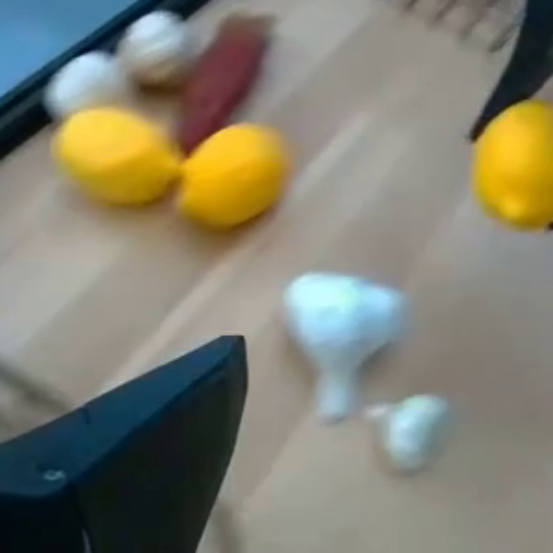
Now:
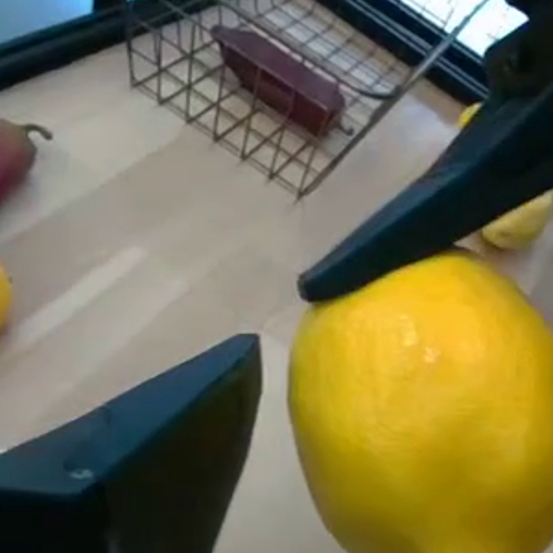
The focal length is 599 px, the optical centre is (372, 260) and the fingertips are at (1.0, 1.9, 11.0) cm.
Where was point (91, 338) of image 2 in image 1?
[348, 187]
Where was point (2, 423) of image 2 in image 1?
[300, 259]
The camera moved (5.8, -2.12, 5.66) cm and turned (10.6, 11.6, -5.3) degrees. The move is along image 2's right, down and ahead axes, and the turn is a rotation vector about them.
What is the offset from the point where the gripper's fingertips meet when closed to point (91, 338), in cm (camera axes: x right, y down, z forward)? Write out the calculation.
Same point in image 1: (348, 187)
Lens distortion: small
With the camera's turn undone = (348, 187) rotated by (-10.6, -11.6, 5.3) degrees = (226, 290)
Shift in x = 226 − 91 = 135 px
Pixels from centre = 226 − 372 = -146 px
Depth = (focal length × move right − pixels from centre × move ahead) / shift = (599 × 5.8 − (-146) × 5.66) / 135 = (3474.2 − (-826.36)) / 135 = 4300.56 / 135 = 31.9 cm
Right of the camera = (x − centre x) × depth / focal length = (91 − 372) × 31.9 / 599 = -15.0 cm
Down from the camera = (y − centre y) × depth / focal length = (338 − 260) × 31.9 / 599 = 4.2 cm
From the fingertips = (right, down, depth) − fingertips = (-15.0, 4.2, 31.9) − (1.0, 1.9, 11.0) = (-16.0, 2.3, 20.9) cm
Would the fingertips close on that exact spot? no
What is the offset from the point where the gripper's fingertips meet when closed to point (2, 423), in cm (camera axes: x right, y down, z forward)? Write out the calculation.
Same point in image 1: (300, 259)
Lens distortion: small
With the camera's turn undone = (300, 259) rotated by (-10.6, -11.6, 5.3) degrees = (165, 361)
Shift in x = 165 − 2 = 163 px
Pixels from centre = 165 − 372 = -207 px
Depth = (focal length × move right − pixels from centre × move ahead) / shift = (599 × 5.8 − (-207) × 5.66) / 163 = (3474.2 − (-1171.62)) / 163 = 4645.82 / 163 = 28.5 cm
Right of the camera ≈ -17.8 cm
Down from the camera ≈ 7.8 cm
From the fingertips = (right, down, depth) − fingertips = (-17.8, 7.8, 28.5) − (1.0, 1.9, 11.0) = (-18.8, 5.9, 17.5) cm
Would the fingertips close on that exact spot? no
